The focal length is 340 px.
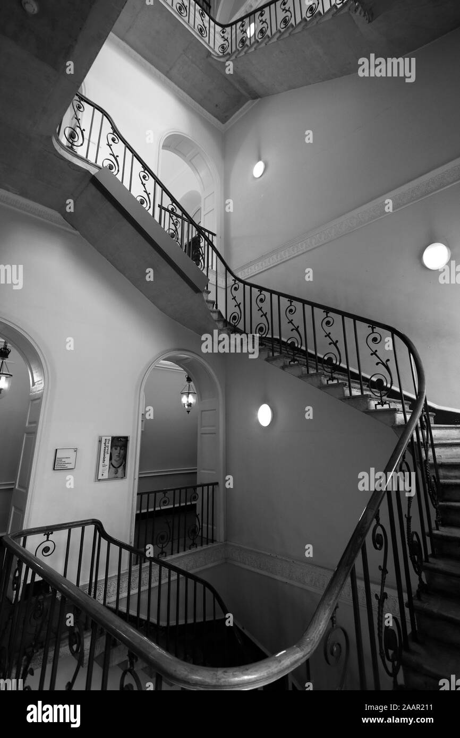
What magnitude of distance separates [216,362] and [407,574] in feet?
16.6

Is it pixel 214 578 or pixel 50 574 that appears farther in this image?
pixel 214 578

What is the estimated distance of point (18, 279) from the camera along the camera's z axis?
4.38 meters

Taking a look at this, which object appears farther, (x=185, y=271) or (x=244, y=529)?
(x=244, y=529)

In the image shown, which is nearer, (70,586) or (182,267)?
(70,586)

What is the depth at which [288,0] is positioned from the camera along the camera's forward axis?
7152 millimetres

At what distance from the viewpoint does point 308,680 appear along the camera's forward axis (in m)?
1.32

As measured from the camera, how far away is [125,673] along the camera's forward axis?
1.47 metres

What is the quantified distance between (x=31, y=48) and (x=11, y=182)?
1.83 m

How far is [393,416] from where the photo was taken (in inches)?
134

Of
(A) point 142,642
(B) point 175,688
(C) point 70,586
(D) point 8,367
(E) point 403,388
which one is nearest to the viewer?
(A) point 142,642

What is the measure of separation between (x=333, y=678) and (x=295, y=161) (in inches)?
341

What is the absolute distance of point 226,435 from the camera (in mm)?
6578

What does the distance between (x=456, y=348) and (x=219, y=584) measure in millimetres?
5208

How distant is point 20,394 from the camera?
271 inches

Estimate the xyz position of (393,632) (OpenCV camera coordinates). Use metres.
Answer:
(0.88, 1.42, 1.84)

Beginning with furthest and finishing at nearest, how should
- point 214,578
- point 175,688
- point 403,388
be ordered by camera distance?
point 214,578 → point 403,388 → point 175,688

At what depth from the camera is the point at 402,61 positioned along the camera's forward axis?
18.7 ft

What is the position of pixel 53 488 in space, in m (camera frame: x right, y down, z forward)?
(-2.20, 1.49, 4.25)

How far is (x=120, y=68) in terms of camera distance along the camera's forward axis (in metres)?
6.77

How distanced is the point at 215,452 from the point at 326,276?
3.83m

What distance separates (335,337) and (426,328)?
1.42 metres

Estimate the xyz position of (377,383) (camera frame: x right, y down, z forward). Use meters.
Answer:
(2.10, 0.21, 4.87)
